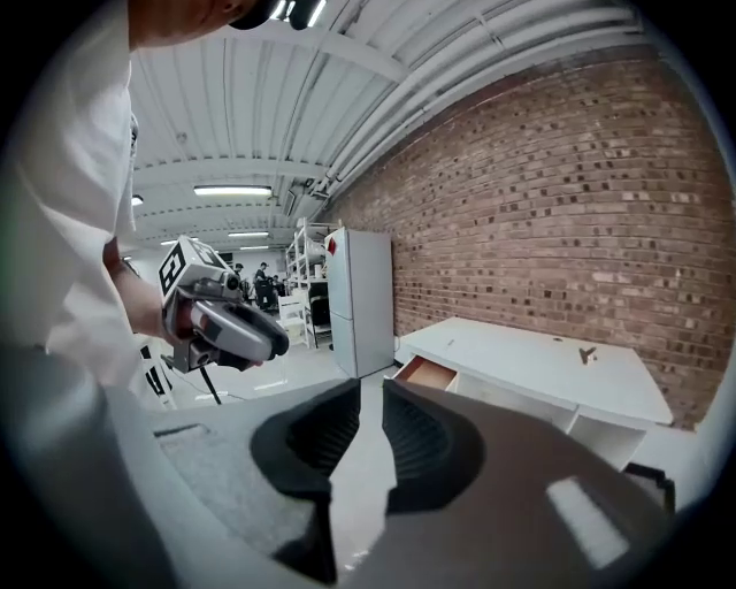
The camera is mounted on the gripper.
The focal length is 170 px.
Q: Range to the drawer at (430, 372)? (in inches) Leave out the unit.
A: 36.8
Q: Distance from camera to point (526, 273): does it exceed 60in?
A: no
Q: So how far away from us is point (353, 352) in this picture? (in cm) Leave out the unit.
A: 164.7
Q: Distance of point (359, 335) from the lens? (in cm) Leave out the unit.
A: 166.4
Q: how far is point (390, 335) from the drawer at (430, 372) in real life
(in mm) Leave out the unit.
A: 968
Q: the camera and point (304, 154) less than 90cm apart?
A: no
